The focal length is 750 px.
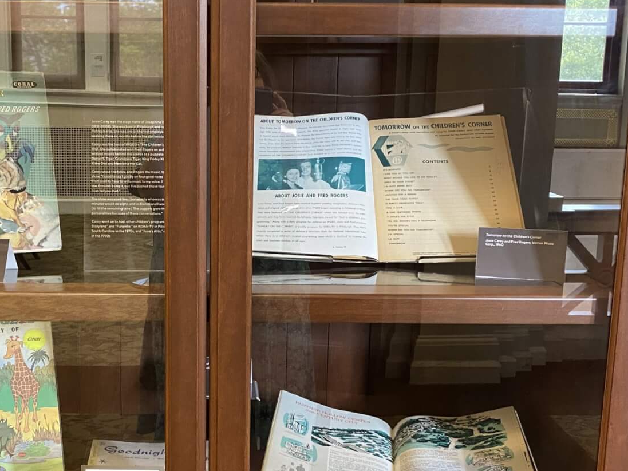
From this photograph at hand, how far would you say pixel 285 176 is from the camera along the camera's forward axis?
3.47ft

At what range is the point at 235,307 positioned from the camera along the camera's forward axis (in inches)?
36.9

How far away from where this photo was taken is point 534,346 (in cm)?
109

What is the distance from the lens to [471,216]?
1119 millimetres

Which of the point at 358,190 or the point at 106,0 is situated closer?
the point at 106,0

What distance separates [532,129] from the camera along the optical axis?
3.76 ft

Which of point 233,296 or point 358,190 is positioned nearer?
point 233,296

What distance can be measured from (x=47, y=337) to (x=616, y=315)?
758 mm

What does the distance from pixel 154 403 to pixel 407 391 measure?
1.33 ft

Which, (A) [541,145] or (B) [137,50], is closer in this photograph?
(B) [137,50]

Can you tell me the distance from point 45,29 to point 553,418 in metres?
0.88

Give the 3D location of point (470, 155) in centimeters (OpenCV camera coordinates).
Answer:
(23, -12, 115)

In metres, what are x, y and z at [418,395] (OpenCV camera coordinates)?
(0.16, 0.25, 1.17)

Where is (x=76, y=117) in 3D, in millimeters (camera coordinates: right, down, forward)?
(-323, -162, 998)

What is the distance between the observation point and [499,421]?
1.17 metres

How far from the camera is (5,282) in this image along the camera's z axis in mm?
970

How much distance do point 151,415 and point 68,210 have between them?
1.00 feet

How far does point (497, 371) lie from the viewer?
1.14m

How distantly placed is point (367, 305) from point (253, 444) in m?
0.24

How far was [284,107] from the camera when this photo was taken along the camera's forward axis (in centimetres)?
104

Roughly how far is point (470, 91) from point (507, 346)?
14.5 inches
